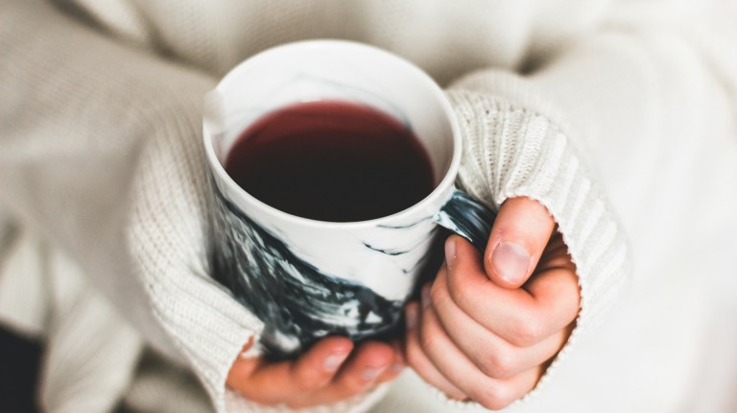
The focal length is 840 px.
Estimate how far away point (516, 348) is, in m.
0.298
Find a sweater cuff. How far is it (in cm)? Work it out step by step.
Location: (540, 176)
Edge pixels: (477, 75), (612, 305)
Size in the image = √((612 - 477)² + (305 - 75)²) = 267 px
Real size ≈ 9.7 cm
Depth = focal length · real size / size in the image = 840 · 9.7 / 267 = 30.5 cm
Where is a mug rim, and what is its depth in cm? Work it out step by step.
Location: (331, 224)
Edge pixels: (204, 147), (460, 133)
Size in the image = √((460 - 204)² + (147 - 133)²) = 256 px
Real size ≈ 8.1 cm
Depth = focal length · real size / size in the image = 840 · 8.1 / 256 = 26.6 cm
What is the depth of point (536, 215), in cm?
28.3
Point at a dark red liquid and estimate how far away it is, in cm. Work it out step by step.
Location: (331, 162)
Edge pixels: (229, 153), (431, 170)
Size in the image = √((431 - 229)² + (170 - 153)²) = 203 px
Real size ≈ 7.4 cm
Depth = focal length · real size / size in the image = 840 · 7.4 / 203 = 30.6 cm
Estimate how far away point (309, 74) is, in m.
0.317
